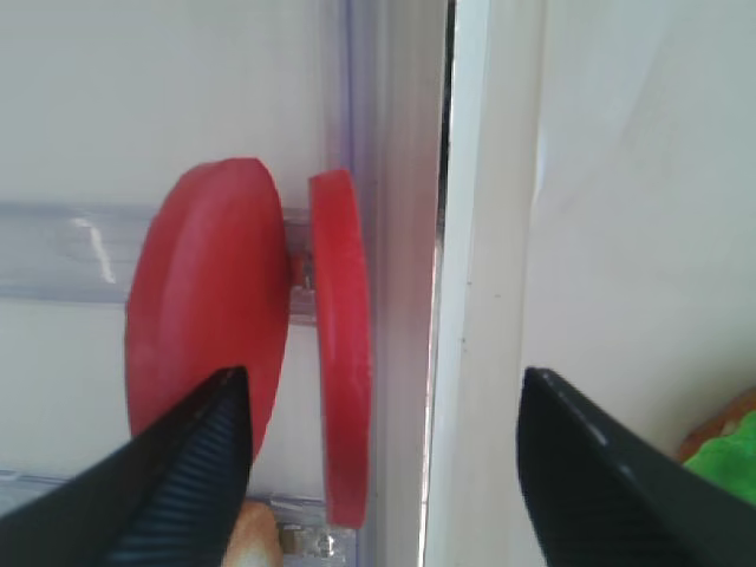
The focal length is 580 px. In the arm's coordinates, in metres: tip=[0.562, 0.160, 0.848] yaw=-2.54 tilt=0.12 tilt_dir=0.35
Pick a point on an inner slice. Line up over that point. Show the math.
Inner slice: at (340, 345)
Where the gripper would land: (384, 392)
Error right in the image ≈ -0.006 m
Error up in the image ≈ 0.018 m
Image right, in the arm's axes = (cos(yaw), sin(yaw)) = (cos(-2.54), sin(-2.54)) = (-0.824, -0.566)
Image up, in the arm's axes = (-sin(yaw), cos(yaw)) = (0.566, -0.824)
Move = error right · image right + error up · image up = -0.006 · (-0.824, -0.566) + 0.018 · (0.566, -0.824) = (0.015, -0.011) m
Target = tip + move = (0.562, 0.160) + (0.015, -0.011) = (0.577, 0.149) m
Distance to move = √(0.015² + (-0.011)²) = 0.019 m
Lined up before moving (within 0.02 m)? 0.019 < 0.02, so yes
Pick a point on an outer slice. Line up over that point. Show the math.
Outer slice: at (203, 310)
Where the gripper would land: (384, 392)
Error right in the image ≈ -0.036 m
Error up in the image ≈ 0.019 m
Image right, in the arm's axes = (cos(yaw), sin(yaw)) = (cos(-2.54), sin(-2.54)) = (-0.824, -0.566)
Image up, in the arm's axes = (-sin(yaw), cos(yaw)) = (0.566, -0.824)
Move = error right · image right + error up · image up = -0.036 · (-0.824, -0.566) + 0.019 · (0.566, -0.824) = (0.040, 0.005) m
Target = tip + move = (0.562, 0.160) + (0.040, 0.005) = (0.602, 0.165) m
Distance to move = √(0.040² + 0.005²) = 0.040 m
Lined up before moving (within 0.02 m)? 0.040 ≥ 0.02, so no
